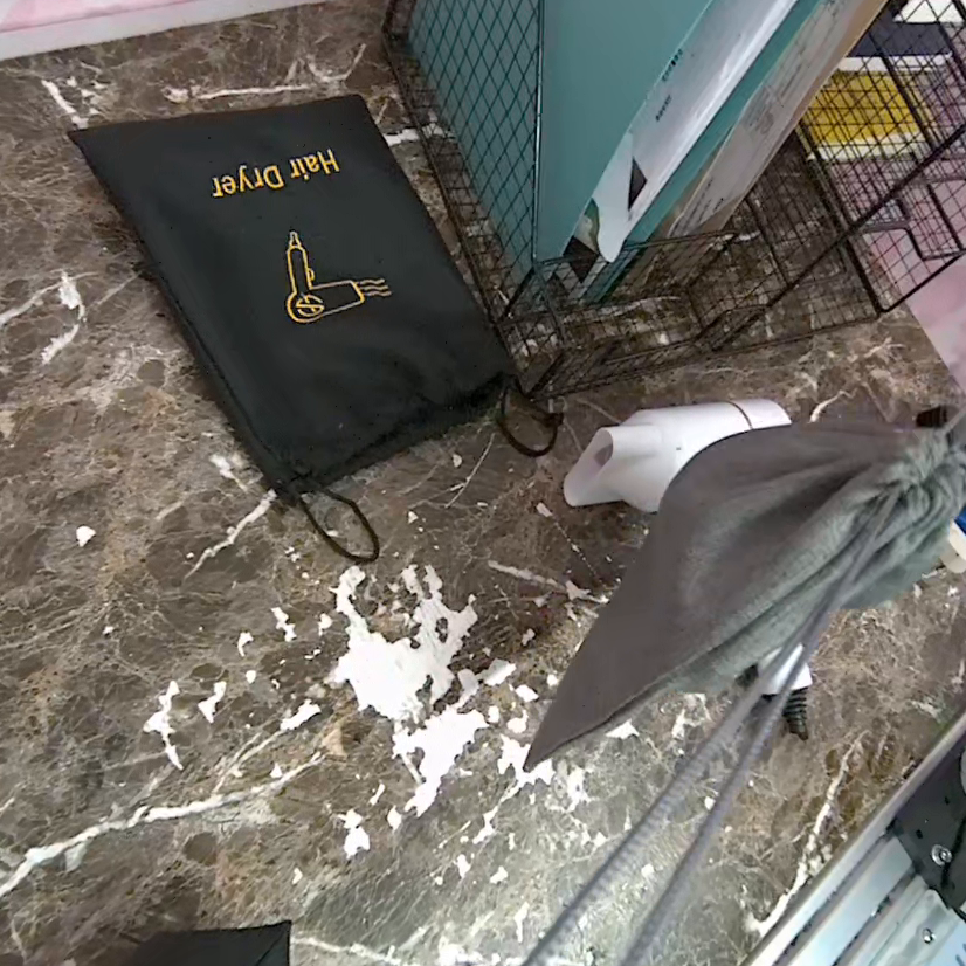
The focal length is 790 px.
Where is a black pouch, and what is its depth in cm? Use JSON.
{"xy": [325, 306], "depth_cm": 52.0}
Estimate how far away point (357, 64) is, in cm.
60.0
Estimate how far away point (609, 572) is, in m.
0.549
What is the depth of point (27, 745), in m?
0.393
